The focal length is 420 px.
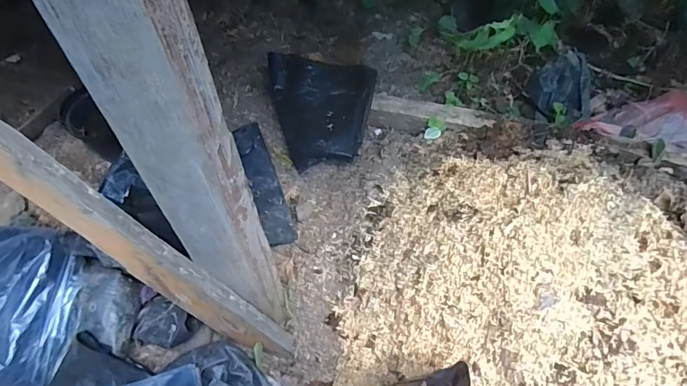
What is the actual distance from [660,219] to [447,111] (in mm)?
418

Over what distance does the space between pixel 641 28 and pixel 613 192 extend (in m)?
0.847

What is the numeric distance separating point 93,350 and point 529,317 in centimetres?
56.7

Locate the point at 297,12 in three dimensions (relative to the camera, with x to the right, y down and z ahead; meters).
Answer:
(-0.125, -0.487, 1.133)

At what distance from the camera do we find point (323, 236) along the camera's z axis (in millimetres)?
717

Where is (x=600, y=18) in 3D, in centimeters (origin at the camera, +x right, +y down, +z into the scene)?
(71.0, -48.2, 115.6)

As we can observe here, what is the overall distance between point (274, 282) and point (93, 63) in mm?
372

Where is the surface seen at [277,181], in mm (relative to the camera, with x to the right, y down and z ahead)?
(-125, -22, 792)

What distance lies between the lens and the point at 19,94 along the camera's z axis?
103.3cm

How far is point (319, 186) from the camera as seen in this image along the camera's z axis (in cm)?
80.2

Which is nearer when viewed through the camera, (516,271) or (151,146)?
(151,146)

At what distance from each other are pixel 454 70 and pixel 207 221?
0.813m

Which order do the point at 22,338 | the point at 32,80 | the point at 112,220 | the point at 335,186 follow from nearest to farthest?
the point at 112,220, the point at 22,338, the point at 335,186, the point at 32,80

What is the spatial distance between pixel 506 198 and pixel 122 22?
48.8 cm

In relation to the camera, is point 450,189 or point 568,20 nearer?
point 450,189

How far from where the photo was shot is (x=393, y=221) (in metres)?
0.680

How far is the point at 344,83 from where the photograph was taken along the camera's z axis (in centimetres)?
88.5

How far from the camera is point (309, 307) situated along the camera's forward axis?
0.632 m

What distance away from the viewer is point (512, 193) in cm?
57.4

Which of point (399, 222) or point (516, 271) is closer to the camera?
point (516, 271)

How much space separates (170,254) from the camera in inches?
20.40

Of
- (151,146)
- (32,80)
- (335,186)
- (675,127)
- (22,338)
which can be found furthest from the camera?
(32,80)

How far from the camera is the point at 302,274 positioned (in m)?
0.681
